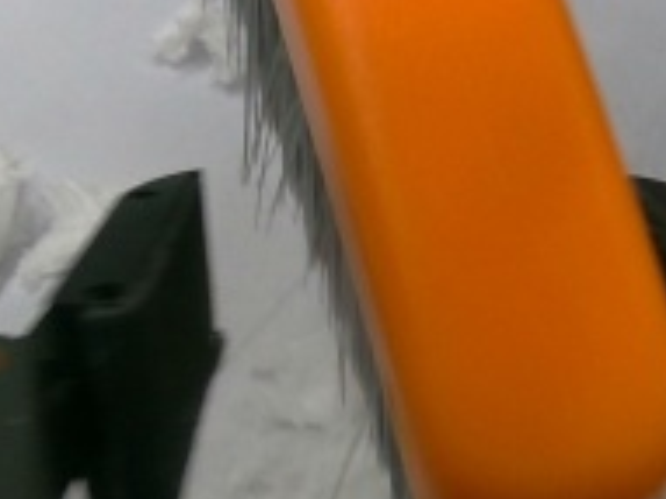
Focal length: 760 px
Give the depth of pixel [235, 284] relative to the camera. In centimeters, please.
About 21.7 centimeters.
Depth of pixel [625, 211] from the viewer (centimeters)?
About 7.4 centimeters.
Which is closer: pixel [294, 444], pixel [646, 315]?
Pixel [646, 315].
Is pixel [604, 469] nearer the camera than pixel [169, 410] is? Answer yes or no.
Yes.
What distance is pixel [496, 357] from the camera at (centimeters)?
About 7.6 centimeters.
